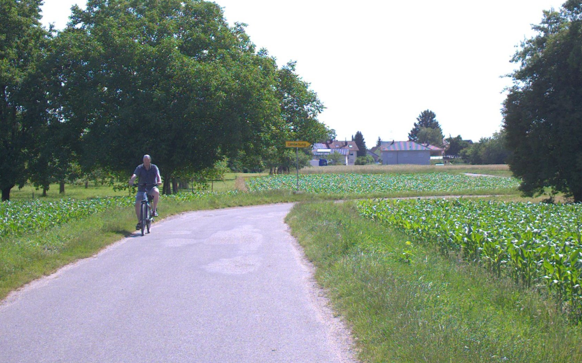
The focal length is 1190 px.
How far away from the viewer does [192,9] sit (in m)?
69.6

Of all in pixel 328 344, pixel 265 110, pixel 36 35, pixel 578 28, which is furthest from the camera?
pixel 36 35

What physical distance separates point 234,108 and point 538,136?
17193 mm

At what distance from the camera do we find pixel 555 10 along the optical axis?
188 ft

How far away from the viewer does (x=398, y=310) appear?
1134cm

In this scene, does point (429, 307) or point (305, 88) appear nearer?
point (429, 307)

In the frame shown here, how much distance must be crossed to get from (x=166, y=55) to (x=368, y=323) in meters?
54.7

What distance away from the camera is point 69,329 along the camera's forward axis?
11325 mm

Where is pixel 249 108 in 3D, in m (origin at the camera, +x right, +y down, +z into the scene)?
(-2.23, -3.92, 64.35)

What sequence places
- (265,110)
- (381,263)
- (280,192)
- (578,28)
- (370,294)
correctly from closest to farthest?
(370,294), (381,263), (578,28), (280,192), (265,110)

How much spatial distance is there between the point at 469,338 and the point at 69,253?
13372 mm

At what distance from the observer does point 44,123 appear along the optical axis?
67.4m

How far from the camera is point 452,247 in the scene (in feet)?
70.5

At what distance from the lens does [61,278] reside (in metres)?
16.8

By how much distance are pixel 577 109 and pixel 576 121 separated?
60 cm

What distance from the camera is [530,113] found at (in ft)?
178

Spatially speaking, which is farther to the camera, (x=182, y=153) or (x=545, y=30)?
(x=182, y=153)

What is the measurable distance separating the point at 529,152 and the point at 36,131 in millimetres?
29592

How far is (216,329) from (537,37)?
48.6 m

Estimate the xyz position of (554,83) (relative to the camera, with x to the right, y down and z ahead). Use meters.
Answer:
(11.86, -4.41, 53.78)

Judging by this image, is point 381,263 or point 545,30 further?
point 545,30

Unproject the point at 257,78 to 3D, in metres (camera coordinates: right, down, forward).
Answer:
(-1.82, -5.49, 63.86)

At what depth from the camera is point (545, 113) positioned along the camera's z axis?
175 ft
